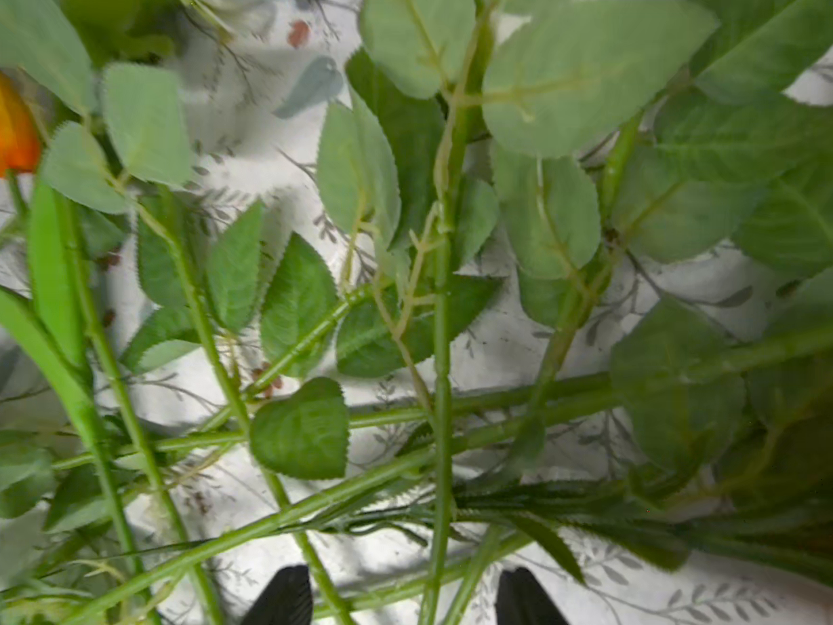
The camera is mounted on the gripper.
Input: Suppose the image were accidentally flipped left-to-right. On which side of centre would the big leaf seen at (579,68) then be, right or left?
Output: Left
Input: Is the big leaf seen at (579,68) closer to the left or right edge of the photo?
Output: Right
